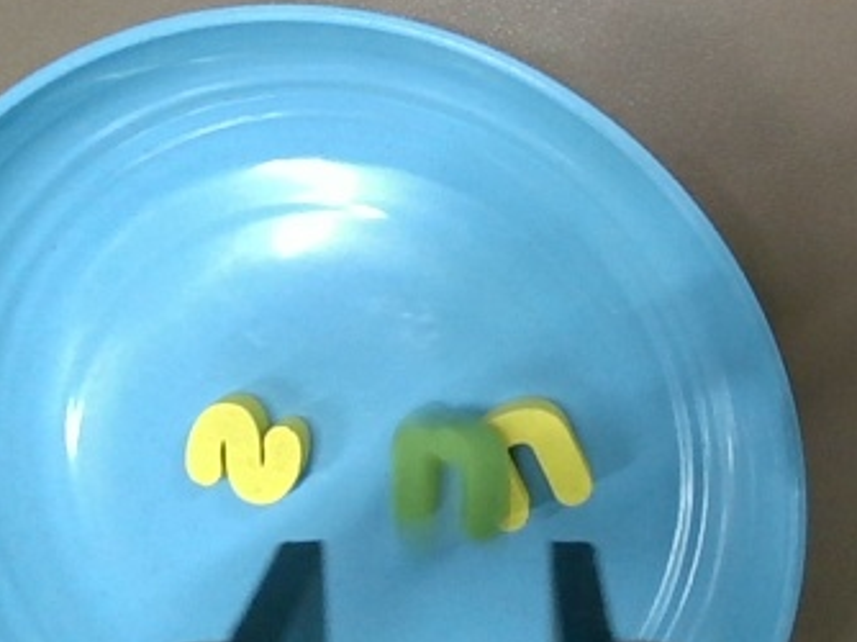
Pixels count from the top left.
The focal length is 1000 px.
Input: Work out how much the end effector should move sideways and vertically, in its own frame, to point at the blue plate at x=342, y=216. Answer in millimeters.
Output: left 22 millimeters; up 59 millimeters
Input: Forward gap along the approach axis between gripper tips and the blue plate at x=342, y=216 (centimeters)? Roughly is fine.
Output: 5 centimeters
